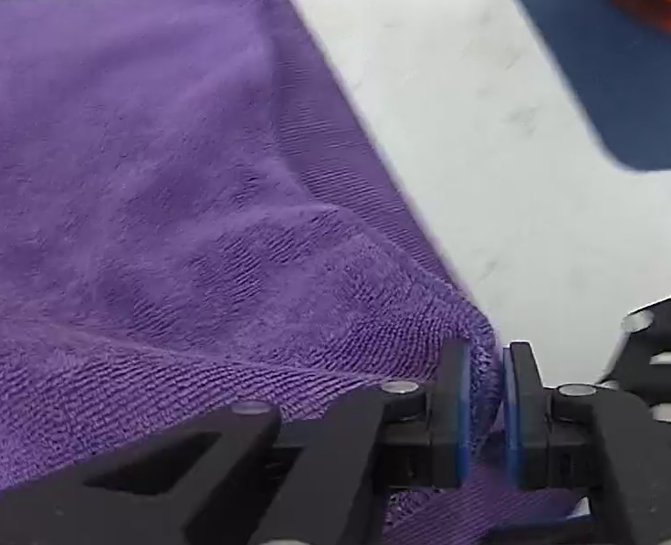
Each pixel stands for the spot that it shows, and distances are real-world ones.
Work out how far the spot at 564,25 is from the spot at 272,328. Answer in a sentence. The real-world distance between the spot at 564,25 and the spot at 272,328 is approximately 11.1in.
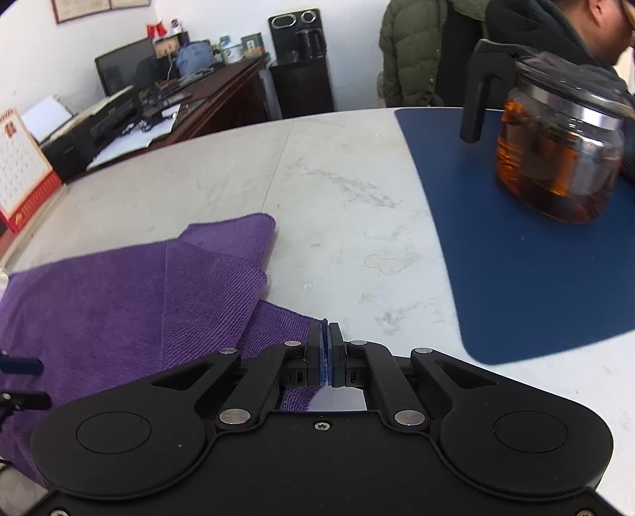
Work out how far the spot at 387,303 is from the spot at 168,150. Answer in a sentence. The real-world distance between the spot at 387,303 and the spot at 168,150 is approximately 19.4in.
